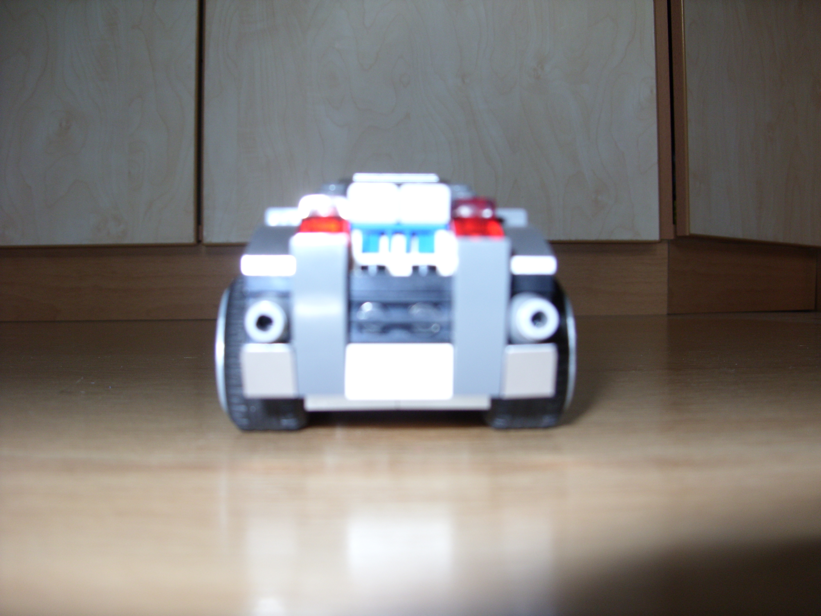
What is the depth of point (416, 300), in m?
0.182
